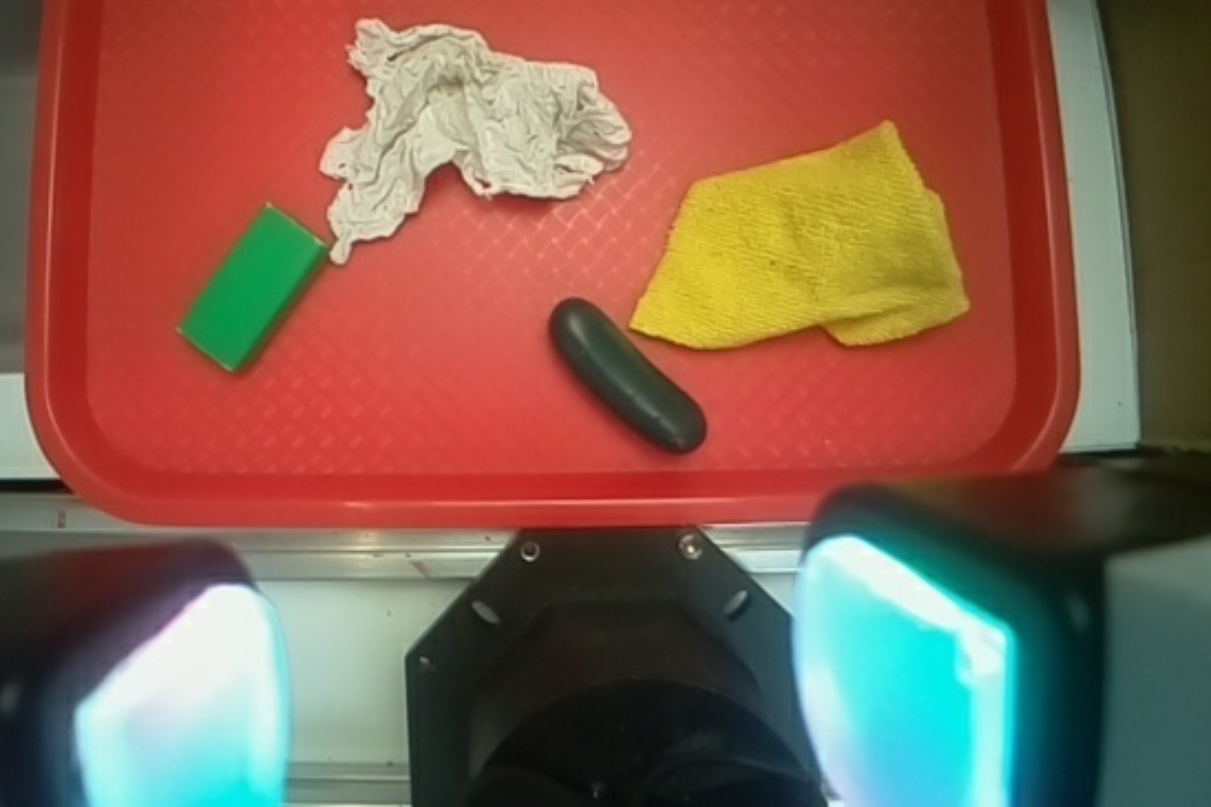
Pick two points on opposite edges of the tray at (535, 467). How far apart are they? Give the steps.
True span ≈ 40.2 cm
Edges: (36, 161), (1061, 161)
Span in the image = 1061 - 36 = 1025 px
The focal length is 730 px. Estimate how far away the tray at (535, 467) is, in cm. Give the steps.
Distance = focal length * true span / span in the image = 730 * 40.2 / 1025 = 28.6 cm
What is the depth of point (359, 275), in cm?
27.7
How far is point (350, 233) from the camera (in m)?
0.275
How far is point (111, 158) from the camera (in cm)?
28.0
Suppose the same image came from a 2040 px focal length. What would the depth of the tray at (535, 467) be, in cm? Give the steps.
Distance = focal length * true span / span in the image = 2040 * 40.2 / 1025 = 80.0 cm
